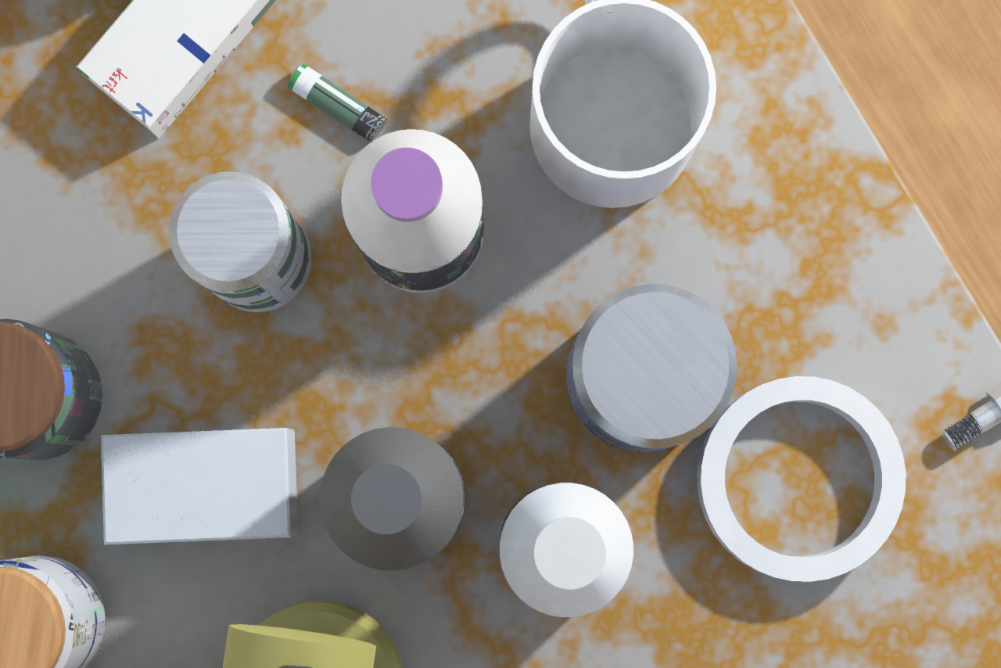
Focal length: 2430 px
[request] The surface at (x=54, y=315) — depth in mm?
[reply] Somewhere near 1198 mm.
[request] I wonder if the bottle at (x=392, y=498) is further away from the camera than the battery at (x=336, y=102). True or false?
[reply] false
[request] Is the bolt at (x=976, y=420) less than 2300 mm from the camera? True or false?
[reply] true
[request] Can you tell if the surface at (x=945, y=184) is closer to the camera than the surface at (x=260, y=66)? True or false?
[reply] false
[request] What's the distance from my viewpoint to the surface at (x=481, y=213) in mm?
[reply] The depth is 1088 mm.
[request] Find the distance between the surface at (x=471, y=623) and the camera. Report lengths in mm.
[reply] Somewhere near 1188 mm.
